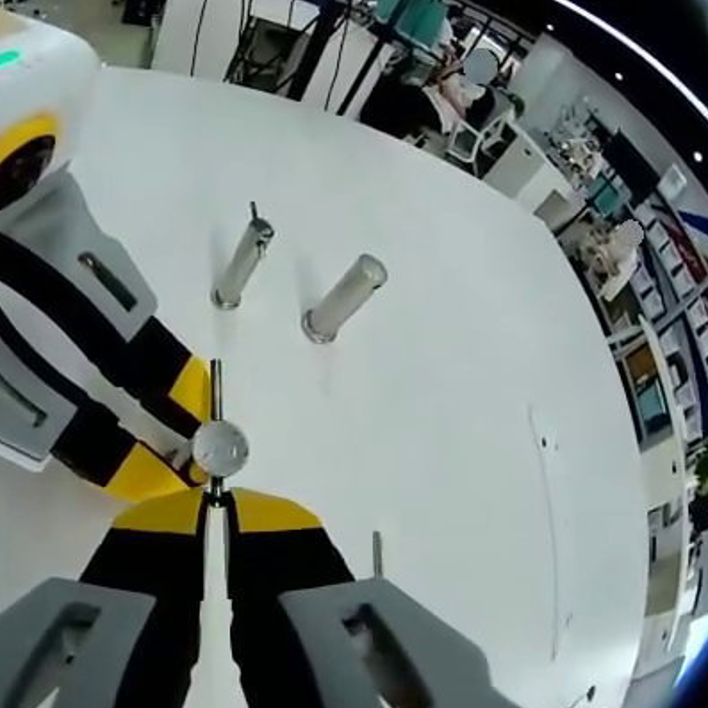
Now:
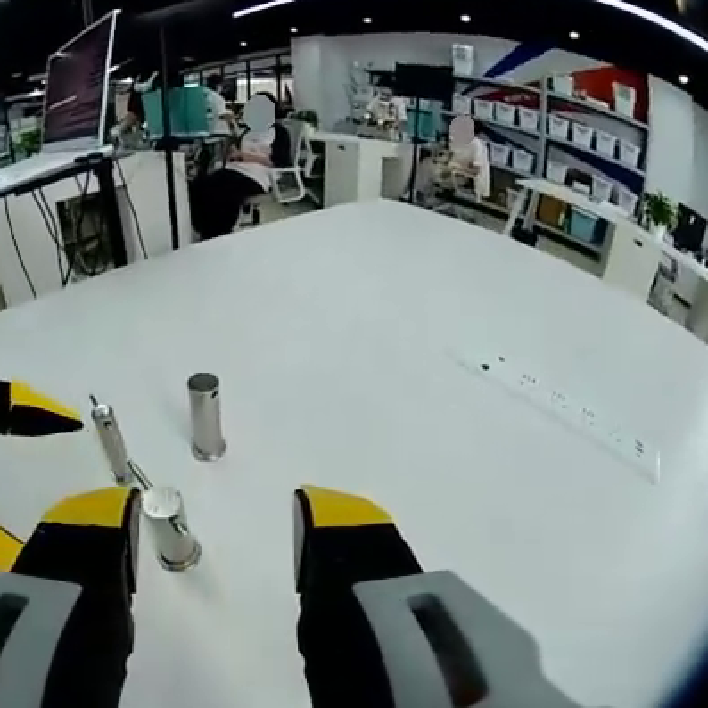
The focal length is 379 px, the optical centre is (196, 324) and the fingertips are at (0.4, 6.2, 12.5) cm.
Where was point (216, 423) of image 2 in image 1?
[348, 314]
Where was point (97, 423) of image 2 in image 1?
[250, 236]
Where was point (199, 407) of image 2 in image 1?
[348, 288]
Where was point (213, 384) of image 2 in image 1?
[379, 278]
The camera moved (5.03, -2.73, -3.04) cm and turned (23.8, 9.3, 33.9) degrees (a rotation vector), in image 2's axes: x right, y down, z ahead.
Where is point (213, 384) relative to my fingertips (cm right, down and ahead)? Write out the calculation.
In image 1: (379, 278)
Lens distortion: too large to triangulate
Depth ≈ 23.3 cm
Right of the camera = (x - centre x) · depth / focal length = (213 - 196) · 23.3 / 379 = 1.0 cm
Down from the camera = (y - centre y) · depth / focal length = (384 - 324) · 23.3 / 379 = 3.7 cm
From the fingertips = (right, down, depth) - fingertips = (1.0, 3.7, 23.3) - (0.4, 6.2, 12.5) = (0.6, -2.5, 10.8) cm
Between the fingers? no
